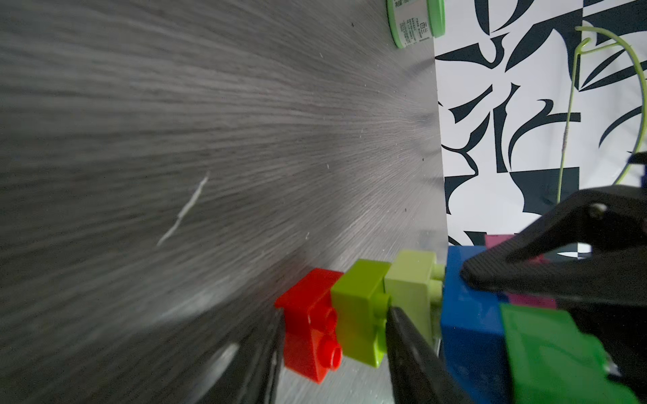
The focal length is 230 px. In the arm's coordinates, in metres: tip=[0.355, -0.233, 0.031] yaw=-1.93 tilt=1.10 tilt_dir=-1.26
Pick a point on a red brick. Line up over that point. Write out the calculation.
Red brick: at (308, 322)
Going straight down, the gripper lands at: (326, 324)
Offset right in the image ≈ -0.015 m
Offset up in the image ≈ 0.006 m
Image right, in the arm's axes = (cos(yaw), sin(yaw)) = (cos(-1.93), sin(-1.93)) = (-0.352, -0.936)
Image up, in the arm's axes = (-sin(yaw), cos(yaw)) = (0.936, -0.352)
Move = offset right * image right + offset up * image up = -0.015 * (-0.352, -0.936) + 0.006 * (0.936, -0.352) = (0.011, 0.012) m
Goal = tip + move = (0.355, -0.233) + (0.011, 0.012) = (0.366, -0.221) m
Length of the move = sqrt(0.011^2 + 0.012^2) = 0.016 m
Lined up already (within 0.02 m)? 0.016 < 0.02, so yes
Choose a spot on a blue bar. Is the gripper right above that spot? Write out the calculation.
Blue bar: at (465, 332)
Going straight down, the gripper lands at: (326, 324)
Offset right in the image ≈ 0.009 m
Offset up in the image ≈ 0.005 m, ignoring height (the point only appears below the landing spot because of the viewpoint)
Image right, in the arm's axes = (cos(yaw), sin(yaw)) = (cos(-1.93), sin(-1.93)) = (-0.352, -0.936)
Image up, in the arm's axes = (-sin(yaw), cos(yaw)) = (0.936, -0.352)
Move = offset right * image right + offset up * image up = 0.009 * (-0.352, -0.936) + 0.005 * (0.936, -0.352) = (0.002, -0.010) m
Goal = tip + move = (0.355, -0.233) + (0.002, -0.010) = (0.357, -0.243) m
Length of the move = sqrt(0.002^2 + (-0.010)^2) = 0.010 m
Lined up (within 0.02 m)? 0.010 < 0.02, so yes
